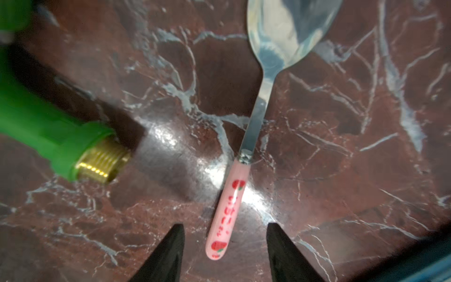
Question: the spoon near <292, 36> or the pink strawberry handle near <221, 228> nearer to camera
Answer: spoon

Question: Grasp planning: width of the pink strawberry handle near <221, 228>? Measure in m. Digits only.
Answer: 0.013

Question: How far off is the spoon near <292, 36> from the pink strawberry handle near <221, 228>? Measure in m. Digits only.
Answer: 0.104

